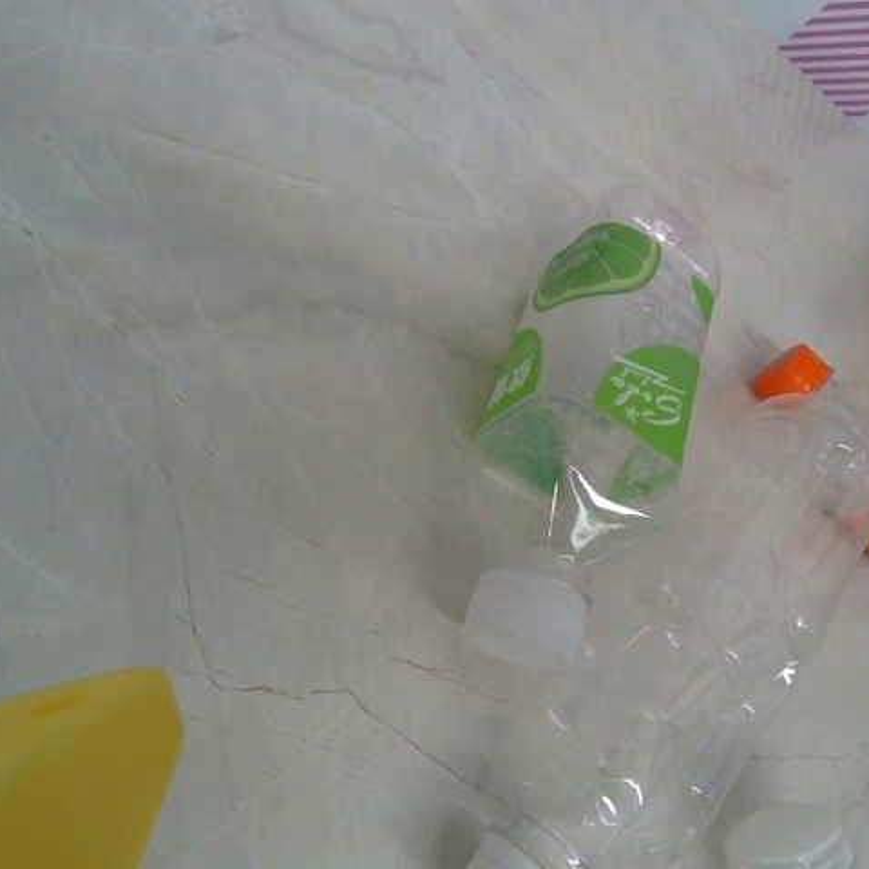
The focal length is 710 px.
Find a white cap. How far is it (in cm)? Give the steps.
Location: (524, 616)
Edges: (469, 607), (583, 630)
Size in pixels = √((583 − 469)² + (630 − 607)²) = 116 px
True size ≈ 3.2 cm
Depth = focal length × true size / size in pixels = 710 × 3.2 / 116 = 19.6 cm
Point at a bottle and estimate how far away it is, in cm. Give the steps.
Location: (587, 411)
Edges: (485, 410), (682, 449)
Size in pixels = √((682 − 485)² + (449 − 410)²) = 201 px
True size ≈ 6.1 cm
Depth = focal length × true size / size in pixels = 710 × 6.1 / 201 = 21.5 cm
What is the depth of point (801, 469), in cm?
34.3
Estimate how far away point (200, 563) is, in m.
0.182
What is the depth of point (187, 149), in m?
0.214
